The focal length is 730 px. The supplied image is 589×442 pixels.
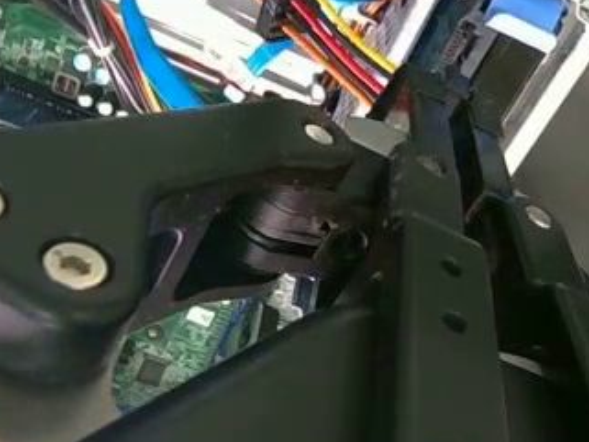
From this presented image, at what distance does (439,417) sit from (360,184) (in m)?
0.053

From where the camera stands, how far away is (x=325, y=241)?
11.6 centimetres

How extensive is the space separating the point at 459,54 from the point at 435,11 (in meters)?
0.012

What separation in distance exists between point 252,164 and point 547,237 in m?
0.052

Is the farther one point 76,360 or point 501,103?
point 501,103

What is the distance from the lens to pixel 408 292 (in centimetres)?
8.2

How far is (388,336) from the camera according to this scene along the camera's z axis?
3.16 inches

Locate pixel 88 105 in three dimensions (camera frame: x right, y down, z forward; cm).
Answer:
(-9.2, -5.3, 34.1)

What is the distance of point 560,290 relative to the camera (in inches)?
3.84

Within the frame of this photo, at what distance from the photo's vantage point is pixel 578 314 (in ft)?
0.303

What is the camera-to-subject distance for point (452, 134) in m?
0.146

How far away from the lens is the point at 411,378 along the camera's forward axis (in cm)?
7.1

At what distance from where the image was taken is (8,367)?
0.237ft

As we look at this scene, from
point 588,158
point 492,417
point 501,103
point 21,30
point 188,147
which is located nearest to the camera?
point 492,417

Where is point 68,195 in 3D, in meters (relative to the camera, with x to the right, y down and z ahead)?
(-0.023, -0.003, 0.080)

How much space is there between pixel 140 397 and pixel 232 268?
364 millimetres

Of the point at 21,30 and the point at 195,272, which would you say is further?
the point at 21,30

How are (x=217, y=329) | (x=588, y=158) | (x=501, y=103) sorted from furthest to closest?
1. (x=217, y=329)
2. (x=588, y=158)
3. (x=501, y=103)

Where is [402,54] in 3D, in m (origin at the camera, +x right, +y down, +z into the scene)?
(0.027, -0.042, 0.178)

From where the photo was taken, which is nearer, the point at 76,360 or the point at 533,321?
the point at 76,360

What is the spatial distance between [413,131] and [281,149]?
0.122 ft

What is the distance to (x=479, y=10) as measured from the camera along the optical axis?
0.533 ft

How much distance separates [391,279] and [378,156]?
0.123ft
